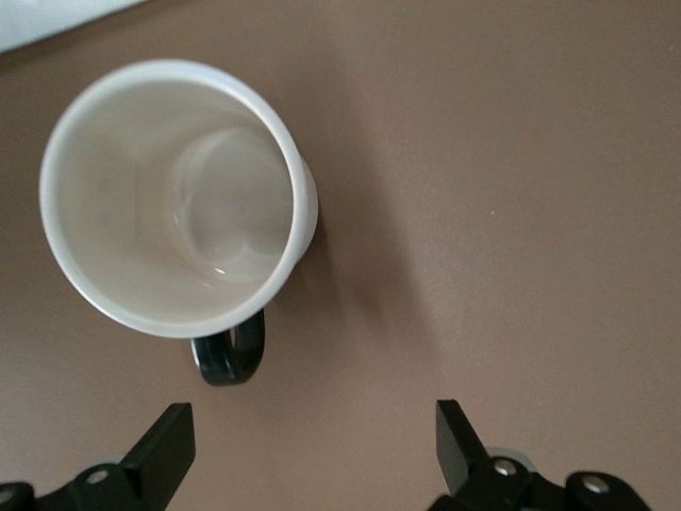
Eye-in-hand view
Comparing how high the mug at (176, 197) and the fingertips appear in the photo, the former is higher.
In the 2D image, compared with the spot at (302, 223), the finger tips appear lower.
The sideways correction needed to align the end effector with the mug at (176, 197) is 8 cm to the left.
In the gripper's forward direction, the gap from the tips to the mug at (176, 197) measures 8 cm.
